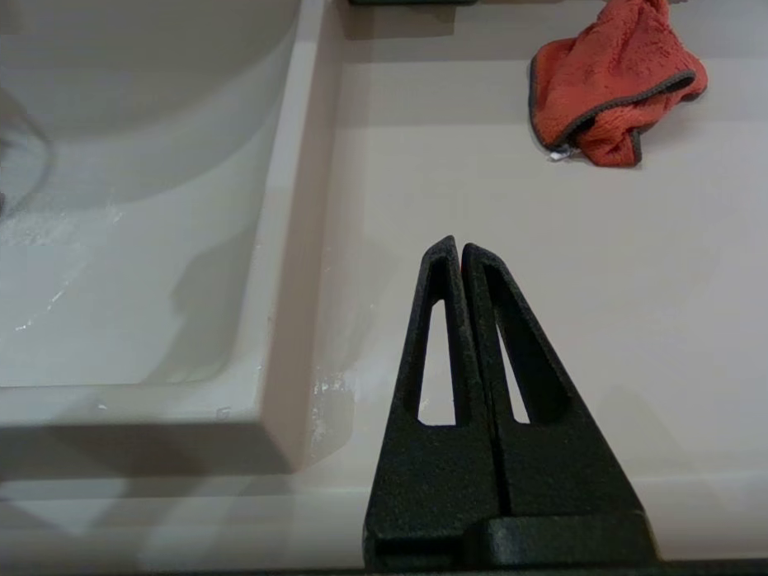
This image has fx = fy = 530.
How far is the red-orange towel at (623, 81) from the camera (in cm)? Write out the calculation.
Real size: about 11.0 cm
Endpoints: (540, 140), (679, 42)
Size in pixels = sqrt((679 - 540)^2 + (140 - 42)^2) = 170 px
Depth = focal length * real size / size in pixels = 530 * 11.0 / 170 = 34.3 cm
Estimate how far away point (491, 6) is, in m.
0.441
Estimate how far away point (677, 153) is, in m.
0.342
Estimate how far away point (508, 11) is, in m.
0.437
